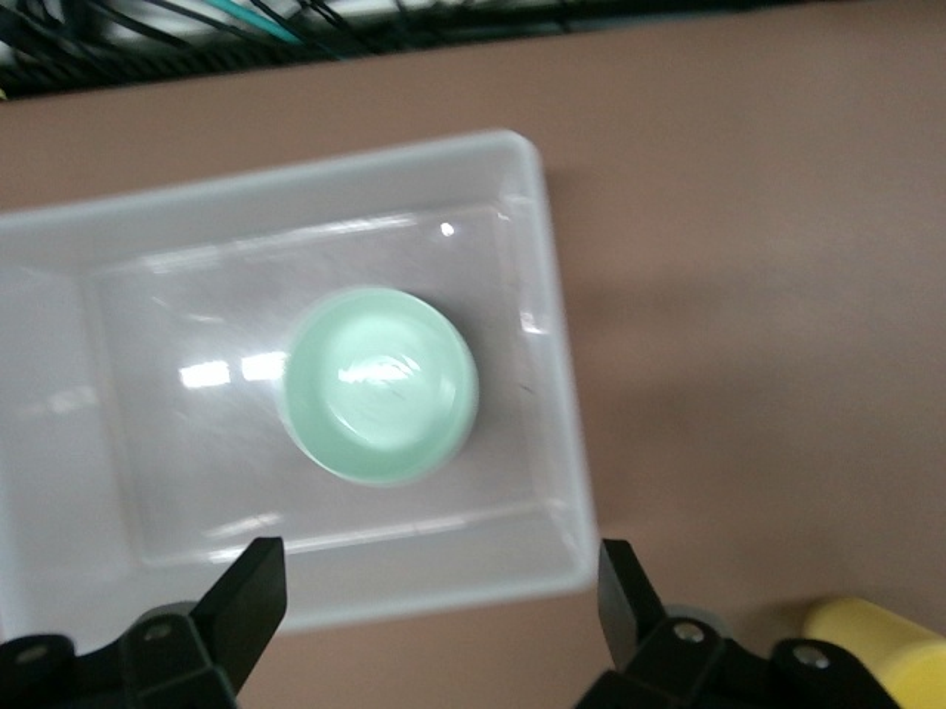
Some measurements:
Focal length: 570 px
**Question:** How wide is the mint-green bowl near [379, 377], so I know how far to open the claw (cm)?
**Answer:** 12.5 centimeters

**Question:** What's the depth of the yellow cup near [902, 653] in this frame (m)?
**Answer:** 0.323 meters

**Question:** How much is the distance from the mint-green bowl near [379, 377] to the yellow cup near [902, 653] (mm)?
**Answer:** 350 millimeters

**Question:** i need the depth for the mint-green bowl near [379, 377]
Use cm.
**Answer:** 38.4 centimeters

